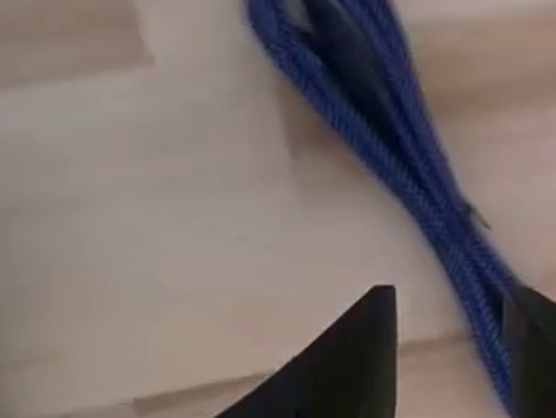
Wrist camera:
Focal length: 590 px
What depth does the camera see point (496, 382) at, in millimetres? Roughly is fine. Format: JSON Answer: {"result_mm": 172}
What's the z-distance of point (294, 407) from the camera, in millimetres? Roughly is fine. Format: JSON Answer: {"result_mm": 63}
From the camera, how far is point (90, 114), in millimetres? Roughly is fine. Format: JSON Answer: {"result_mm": 160}
What is the distance between the camera and point (493, 269), in millimetres? Roughly is fine. Format: JSON Answer: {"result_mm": 162}
Camera-to-point (292, 278) range, in millimetres? Roughly is fine. Format: JSON Answer: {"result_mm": 174}
